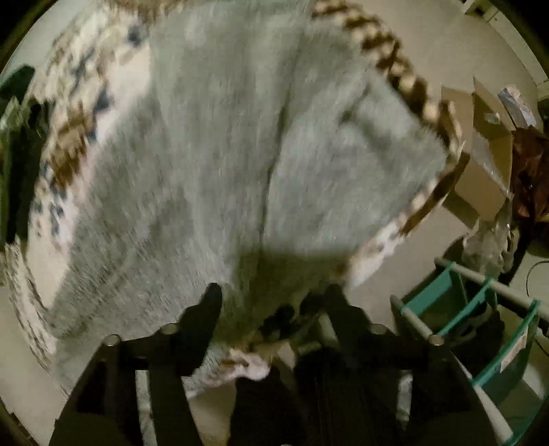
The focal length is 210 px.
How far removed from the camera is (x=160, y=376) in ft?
0.155

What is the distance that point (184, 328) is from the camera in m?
0.072

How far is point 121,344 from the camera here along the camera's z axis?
0.194 feet

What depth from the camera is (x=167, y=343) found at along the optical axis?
0.062m

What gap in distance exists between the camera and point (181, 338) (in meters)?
0.067

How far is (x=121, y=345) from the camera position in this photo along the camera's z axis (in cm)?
5.9

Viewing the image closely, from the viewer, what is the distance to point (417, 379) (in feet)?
0.150

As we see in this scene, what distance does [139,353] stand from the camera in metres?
0.058

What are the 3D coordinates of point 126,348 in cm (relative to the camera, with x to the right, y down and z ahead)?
(-5.8, 4.5, 5.9)

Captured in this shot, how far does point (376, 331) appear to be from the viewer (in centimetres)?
6.7
